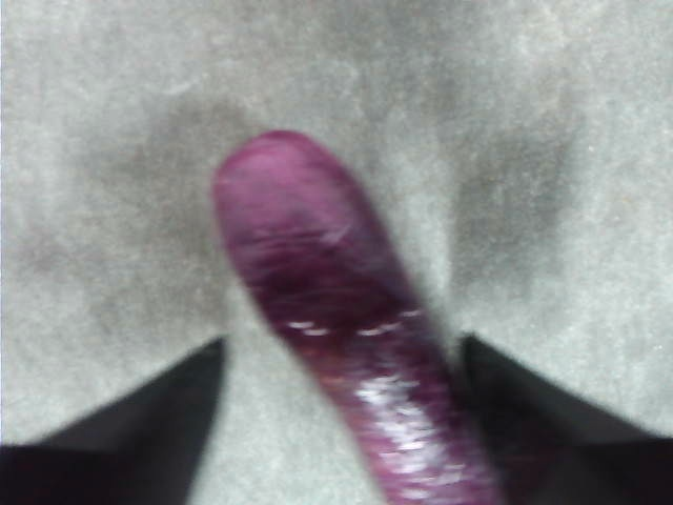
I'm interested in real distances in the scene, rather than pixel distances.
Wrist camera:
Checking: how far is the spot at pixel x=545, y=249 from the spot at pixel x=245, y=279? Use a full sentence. The distance separating the spot at pixel x=545, y=249 and the spot at pixel x=245, y=279 is roughly 0.096 m.
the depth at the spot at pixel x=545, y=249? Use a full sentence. The spot at pixel x=545, y=249 is at a depth of 0.155 m.
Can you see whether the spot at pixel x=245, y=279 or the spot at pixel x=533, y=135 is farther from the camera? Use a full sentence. Between the spot at pixel x=245, y=279 and the spot at pixel x=533, y=135, the one lying at greater depth is the spot at pixel x=533, y=135.
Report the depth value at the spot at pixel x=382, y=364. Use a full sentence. The picture puts the spot at pixel x=382, y=364 at a depth of 0.120 m.
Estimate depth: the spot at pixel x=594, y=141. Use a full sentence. From the lens, the spot at pixel x=594, y=141 is about 0.151 m away.
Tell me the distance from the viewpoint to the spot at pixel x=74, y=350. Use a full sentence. The camera sees the spot at pixel x=74, y=350 at a depth of 0.145 m.
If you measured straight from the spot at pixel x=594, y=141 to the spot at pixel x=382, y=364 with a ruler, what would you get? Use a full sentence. The estimated distance from the spot at pixel x=382, y=364 to the spot at pixel x=594, y=141 is 0.099 m.
